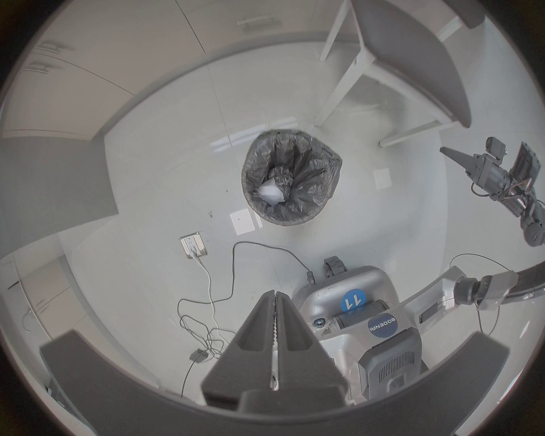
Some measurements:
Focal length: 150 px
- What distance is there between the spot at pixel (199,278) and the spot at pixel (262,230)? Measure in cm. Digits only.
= 43.9
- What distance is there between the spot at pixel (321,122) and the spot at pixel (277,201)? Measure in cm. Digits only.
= 37.4
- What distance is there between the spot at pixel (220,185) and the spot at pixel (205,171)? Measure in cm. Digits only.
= 9.6
